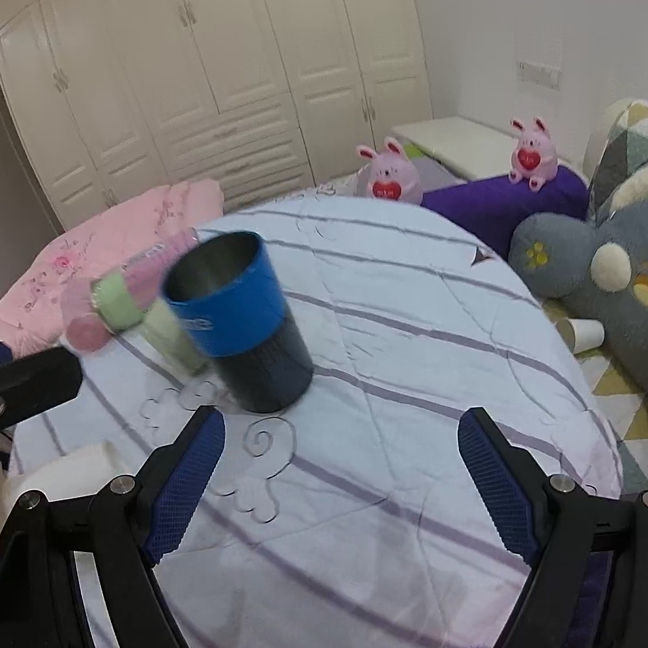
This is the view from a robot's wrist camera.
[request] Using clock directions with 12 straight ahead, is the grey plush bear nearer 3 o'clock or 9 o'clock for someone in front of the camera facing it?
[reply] 9 o'clock
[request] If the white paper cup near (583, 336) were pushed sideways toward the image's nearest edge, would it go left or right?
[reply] right
